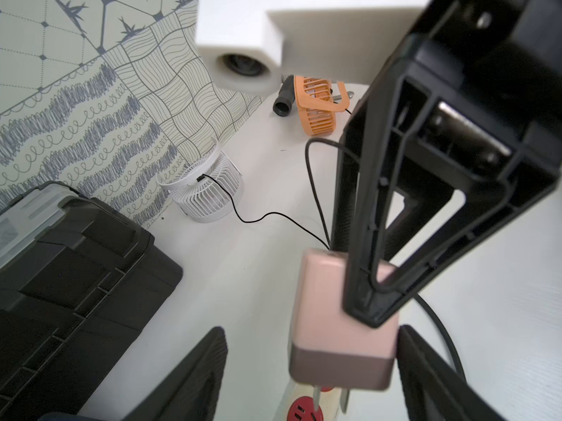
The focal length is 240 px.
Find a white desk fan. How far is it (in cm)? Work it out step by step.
Location: (197, 195)
Edges: (179, 205), (233, 165)
Size in pixels = sqrt((233 - 179)^2 + (205 - 165)^2) = 67 px
Actual size ≈ 12.0 cm
Distance from the camera = focal length * actual size / size in pixels = 240 * 12.0 / 67 = 43.0 cm
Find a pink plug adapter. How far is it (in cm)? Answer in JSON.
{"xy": [342, 354], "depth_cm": 8.5}
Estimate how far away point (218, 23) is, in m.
0.073
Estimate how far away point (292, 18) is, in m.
0.076
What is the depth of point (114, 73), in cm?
42.5
